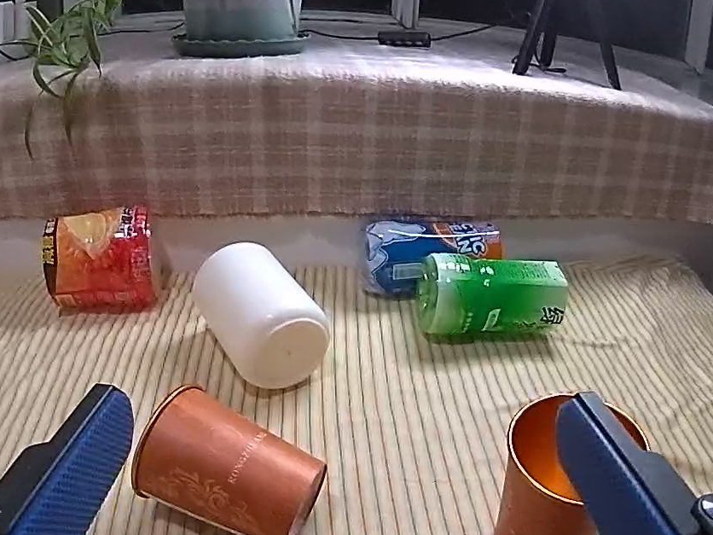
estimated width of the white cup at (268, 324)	0.07 metres.
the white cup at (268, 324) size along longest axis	0.11 metres.
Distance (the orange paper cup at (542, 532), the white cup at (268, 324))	0.21 metres.
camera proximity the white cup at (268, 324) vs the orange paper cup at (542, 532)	The orange paper cup.
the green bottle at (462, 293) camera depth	0.40 metres.
